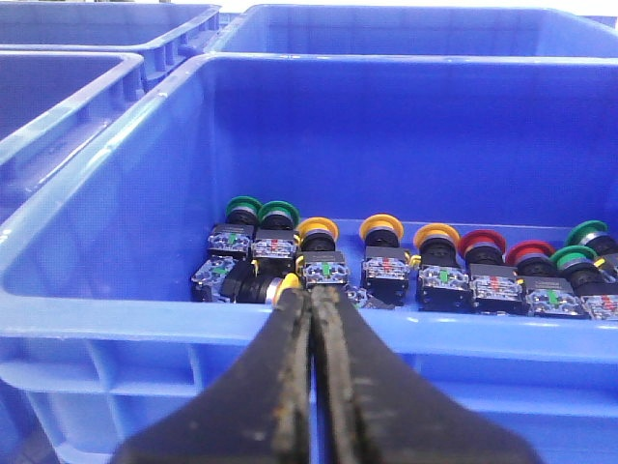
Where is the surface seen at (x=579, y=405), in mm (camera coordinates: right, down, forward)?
(83, 60, 147)

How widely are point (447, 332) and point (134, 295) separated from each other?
0.184 metres

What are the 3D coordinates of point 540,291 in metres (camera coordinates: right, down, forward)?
(0.168, 0.059, 0.348)

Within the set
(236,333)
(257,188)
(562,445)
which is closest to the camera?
(236,333)

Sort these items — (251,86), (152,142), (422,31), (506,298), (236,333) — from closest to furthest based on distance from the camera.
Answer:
(236,333)
(152,142)
(506,298)
(251,86)
(422,31)

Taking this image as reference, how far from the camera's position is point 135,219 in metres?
0.261

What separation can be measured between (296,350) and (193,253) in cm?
28.3

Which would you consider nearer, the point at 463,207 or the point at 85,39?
the point at 463,207

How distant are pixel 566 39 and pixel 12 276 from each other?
65.6 cm

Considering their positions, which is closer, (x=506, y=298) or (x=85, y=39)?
(x=506, y=298)

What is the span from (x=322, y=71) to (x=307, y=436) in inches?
14.09

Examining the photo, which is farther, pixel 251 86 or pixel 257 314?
pixel 251 86

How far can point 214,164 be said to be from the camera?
41.6 cm

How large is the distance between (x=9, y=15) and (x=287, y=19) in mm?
407

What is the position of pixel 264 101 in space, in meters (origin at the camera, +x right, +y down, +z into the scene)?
(-0.040, -0.095, 0.414)

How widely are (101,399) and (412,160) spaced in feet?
1.114

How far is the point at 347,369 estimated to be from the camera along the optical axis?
3.21 inches

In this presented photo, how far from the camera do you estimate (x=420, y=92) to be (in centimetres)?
40.5

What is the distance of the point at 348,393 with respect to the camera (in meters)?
0.075

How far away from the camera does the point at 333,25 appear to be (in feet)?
2.226

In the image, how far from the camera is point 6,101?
424mm

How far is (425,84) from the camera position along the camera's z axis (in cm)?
40.1

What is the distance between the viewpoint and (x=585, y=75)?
1.292 feet
